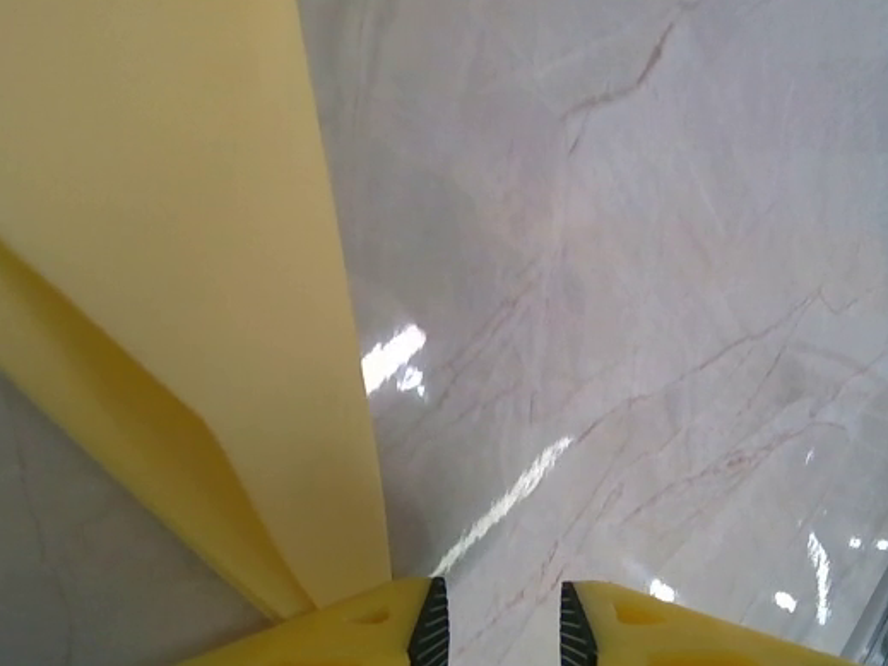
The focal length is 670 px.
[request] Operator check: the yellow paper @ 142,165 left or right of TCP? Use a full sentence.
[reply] Measured against the claw, the yellow paper @ 142,165 lies left.
